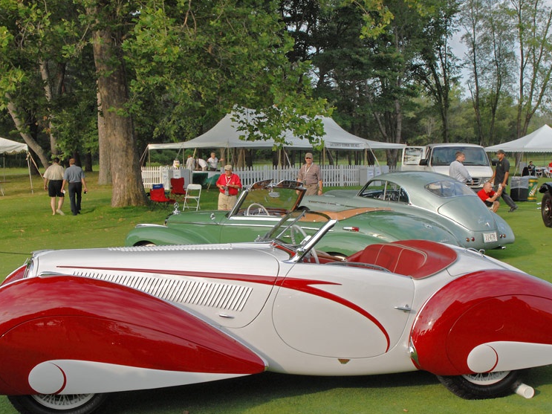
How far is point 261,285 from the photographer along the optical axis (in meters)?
4.31

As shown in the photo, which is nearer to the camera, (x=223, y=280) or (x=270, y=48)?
(x=223, y=280)

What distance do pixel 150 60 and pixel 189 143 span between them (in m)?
9.06

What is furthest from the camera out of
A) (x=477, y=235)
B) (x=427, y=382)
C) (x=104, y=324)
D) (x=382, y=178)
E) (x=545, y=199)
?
(x=545, y=199)

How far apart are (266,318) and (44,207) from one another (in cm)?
1896

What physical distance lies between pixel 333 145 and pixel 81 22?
1374 centimetres

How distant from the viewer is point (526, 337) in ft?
14.5

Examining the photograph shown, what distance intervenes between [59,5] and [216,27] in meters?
4.57

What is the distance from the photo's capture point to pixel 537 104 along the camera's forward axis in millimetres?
55000

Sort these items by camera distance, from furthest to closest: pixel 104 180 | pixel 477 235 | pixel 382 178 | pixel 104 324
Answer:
pixel 104 180, pixel 382 178, pixel 477 235, pixel 104 324

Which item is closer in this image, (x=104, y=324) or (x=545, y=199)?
(x=104, y=324)

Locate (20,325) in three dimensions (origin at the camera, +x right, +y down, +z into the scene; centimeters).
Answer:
(-157, 73, 385)

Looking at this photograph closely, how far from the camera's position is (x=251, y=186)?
9084 millimetres

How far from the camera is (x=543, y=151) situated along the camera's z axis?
3547 centimetres

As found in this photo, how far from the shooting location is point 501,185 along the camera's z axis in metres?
17.0

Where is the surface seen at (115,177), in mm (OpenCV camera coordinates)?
(-5204, -963, 20271)

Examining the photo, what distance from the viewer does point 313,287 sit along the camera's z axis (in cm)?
434

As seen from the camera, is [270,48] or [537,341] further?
[270,48]

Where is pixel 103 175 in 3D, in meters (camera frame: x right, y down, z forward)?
(-9.06, -1.64, 32.87)

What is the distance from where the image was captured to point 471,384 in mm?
4540

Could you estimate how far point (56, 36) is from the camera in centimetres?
1639

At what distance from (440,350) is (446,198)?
23.3 feet

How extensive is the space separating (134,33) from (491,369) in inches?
493
